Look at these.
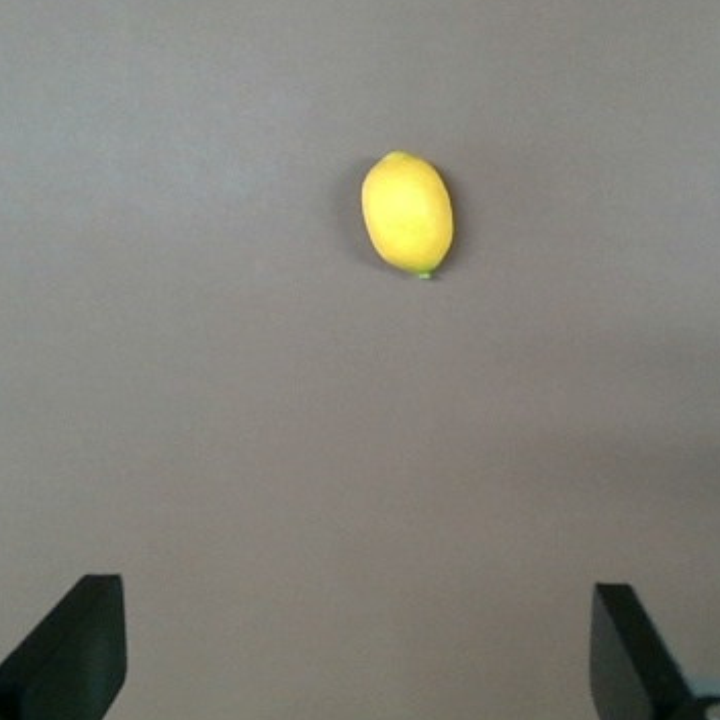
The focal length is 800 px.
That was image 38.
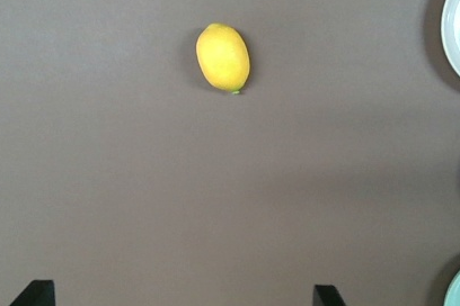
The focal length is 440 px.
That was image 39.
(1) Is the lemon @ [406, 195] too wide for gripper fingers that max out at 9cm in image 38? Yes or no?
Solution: no
